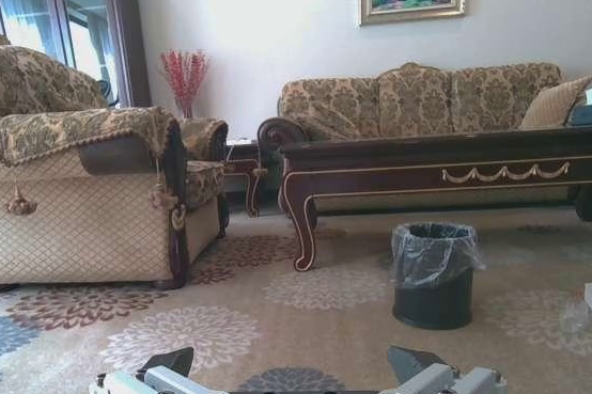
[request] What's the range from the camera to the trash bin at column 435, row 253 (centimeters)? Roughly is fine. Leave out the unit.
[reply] 111
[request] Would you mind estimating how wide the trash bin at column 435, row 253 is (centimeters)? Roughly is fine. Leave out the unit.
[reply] 21
